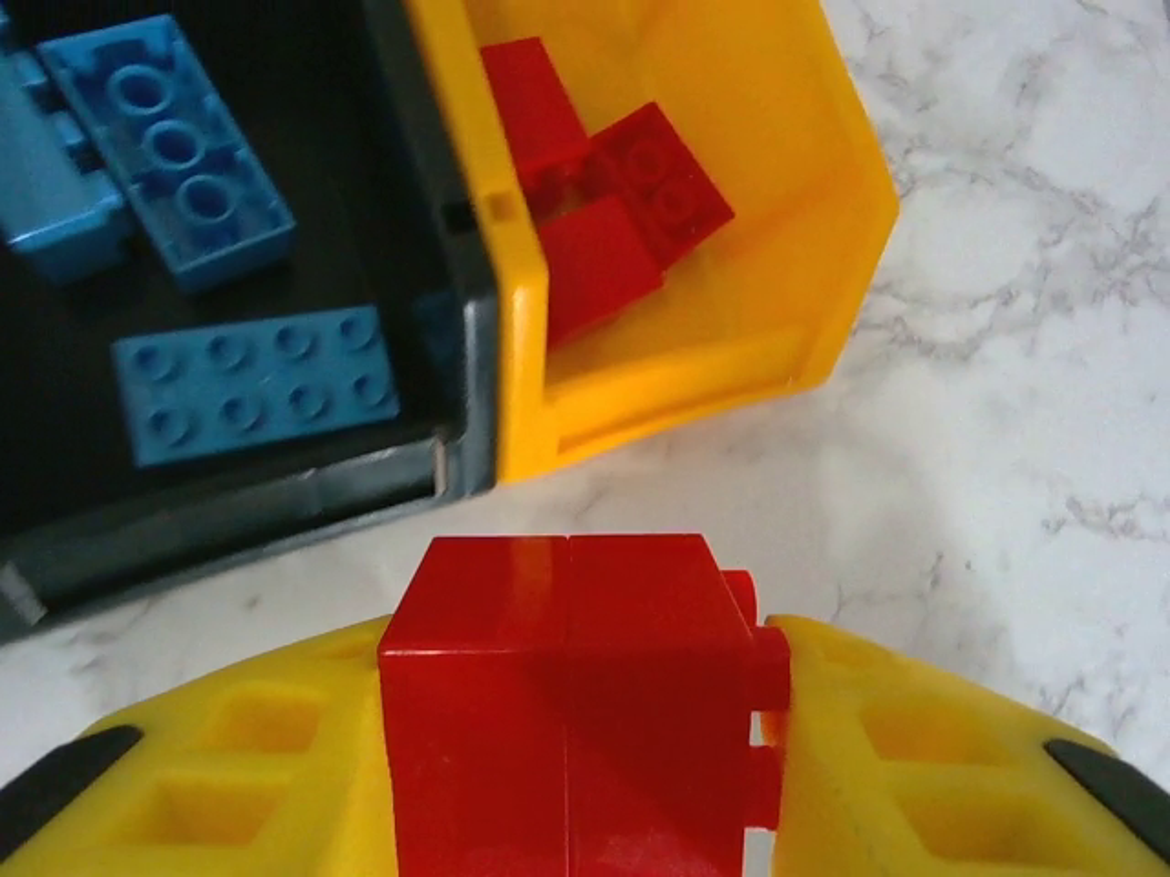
[request] 0.014 m of clearance, enough for the blue brick at [238, 384]?
(1) Yes
(2) No
[reply] (2) No
[request] distance the red lego at [574, 686] and the yellow bin at [810, 245]
(1) 0.18 m
(2) 0.29 m
[reply] (1) 0.18 m
